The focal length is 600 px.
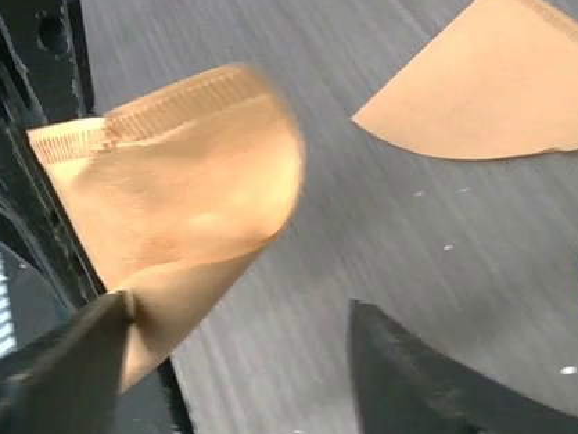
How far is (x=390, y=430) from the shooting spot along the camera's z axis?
0.340ft

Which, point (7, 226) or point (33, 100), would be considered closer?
point (33, 100)

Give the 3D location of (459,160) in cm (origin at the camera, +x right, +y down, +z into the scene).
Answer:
(9.1, -3.0, 33.0)

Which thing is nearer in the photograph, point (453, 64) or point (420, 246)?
point (420, 246)

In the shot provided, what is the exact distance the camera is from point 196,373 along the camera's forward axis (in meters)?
0.351

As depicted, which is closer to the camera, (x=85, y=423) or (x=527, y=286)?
(x=85, y=423)

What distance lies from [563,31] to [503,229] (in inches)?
4.46

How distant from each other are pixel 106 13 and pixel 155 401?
322 mm

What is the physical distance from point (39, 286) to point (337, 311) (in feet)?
0.731

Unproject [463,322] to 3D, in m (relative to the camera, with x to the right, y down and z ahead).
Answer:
(0.086, 0.053, 0.301)

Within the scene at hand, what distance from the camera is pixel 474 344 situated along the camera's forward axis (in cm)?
29.6

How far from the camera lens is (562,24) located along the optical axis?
1.091ft

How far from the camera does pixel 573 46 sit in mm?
326

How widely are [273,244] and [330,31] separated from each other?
0.476 ft

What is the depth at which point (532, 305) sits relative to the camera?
292 millimetres

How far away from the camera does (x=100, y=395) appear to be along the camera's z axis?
116 mm

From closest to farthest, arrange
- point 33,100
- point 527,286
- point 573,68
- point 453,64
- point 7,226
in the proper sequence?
1. point 33,100
2. point 7,226
3. point 527,286
4. point 573,68
5. point 453,64

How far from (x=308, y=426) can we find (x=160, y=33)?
0.310 metres

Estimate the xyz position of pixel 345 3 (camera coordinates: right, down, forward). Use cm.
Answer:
(3.6, -13.8, 39.7)

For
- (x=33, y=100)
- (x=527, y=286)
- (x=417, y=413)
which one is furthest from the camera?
(x=527, y=286)

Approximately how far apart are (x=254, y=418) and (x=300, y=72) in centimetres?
21.6

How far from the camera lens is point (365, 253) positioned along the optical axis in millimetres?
334

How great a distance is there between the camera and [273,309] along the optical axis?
344 mm
